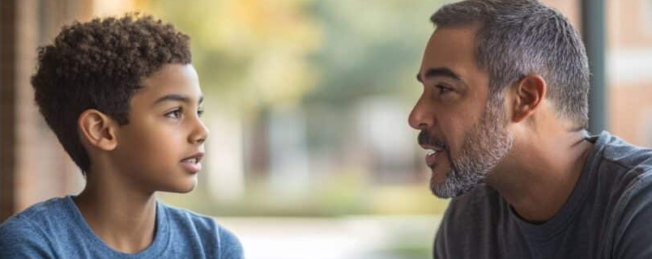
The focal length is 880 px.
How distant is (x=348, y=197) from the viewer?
14.5 meters

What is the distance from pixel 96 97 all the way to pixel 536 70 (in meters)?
0.90

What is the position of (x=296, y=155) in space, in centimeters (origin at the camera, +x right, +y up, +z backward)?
(-65, -57, -1923)

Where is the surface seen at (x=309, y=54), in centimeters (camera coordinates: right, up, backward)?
(-30, 141, -1654)

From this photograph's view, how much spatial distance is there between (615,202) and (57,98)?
1.13 metres

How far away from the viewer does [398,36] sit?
17.0 metres

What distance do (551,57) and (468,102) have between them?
20cm

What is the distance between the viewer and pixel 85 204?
1787 millimetres

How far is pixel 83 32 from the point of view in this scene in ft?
5.88

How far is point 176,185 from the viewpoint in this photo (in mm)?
1756

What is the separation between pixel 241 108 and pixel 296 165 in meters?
6.04

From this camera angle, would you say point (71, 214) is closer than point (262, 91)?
Yes

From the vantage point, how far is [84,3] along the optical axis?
224 inches

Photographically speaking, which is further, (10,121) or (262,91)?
(262,91)

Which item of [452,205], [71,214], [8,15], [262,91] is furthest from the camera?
[262,91]

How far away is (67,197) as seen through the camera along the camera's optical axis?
178cm

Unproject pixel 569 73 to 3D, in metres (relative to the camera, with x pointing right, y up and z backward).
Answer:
(0.51, 0.12, -1.84)

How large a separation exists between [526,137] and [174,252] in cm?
76

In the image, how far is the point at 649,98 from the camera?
14.2 meters

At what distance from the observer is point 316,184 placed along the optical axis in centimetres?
1697

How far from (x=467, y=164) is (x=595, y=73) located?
2.98ft

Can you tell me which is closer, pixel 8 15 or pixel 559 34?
pixel 559 34

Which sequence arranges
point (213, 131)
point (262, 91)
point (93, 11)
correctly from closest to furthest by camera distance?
point (93, 11), point (262, 91), point (213, 131)
